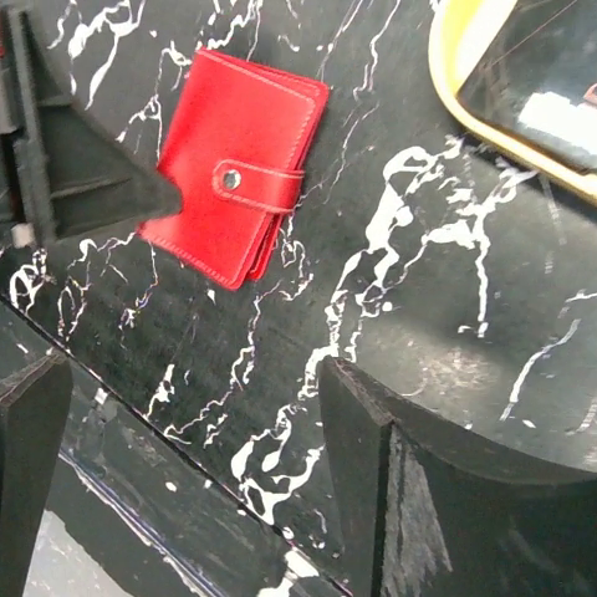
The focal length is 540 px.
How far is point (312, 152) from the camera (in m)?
0.27
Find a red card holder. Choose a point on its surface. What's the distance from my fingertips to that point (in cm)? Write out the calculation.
Where the fingertips would meet: pixel (191, 368), depth ≈ 14.9 cm
Red card holder: pixel (250, 108), depth ≈ 26.3 cm
Ahead = object depth - fingertip depth = 26.3 - 14.9 = 11.4 cm
Right of the fingertips ≈ 2.3 cm
Down from the fingertips ≈ -11.3 cm
Straight-line distance = √(ahead² + right² + down²) = √(11.4² + 2.3² + (-11.3)²) = 16.2 cm
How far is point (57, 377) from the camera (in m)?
0.13
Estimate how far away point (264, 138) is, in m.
0.26
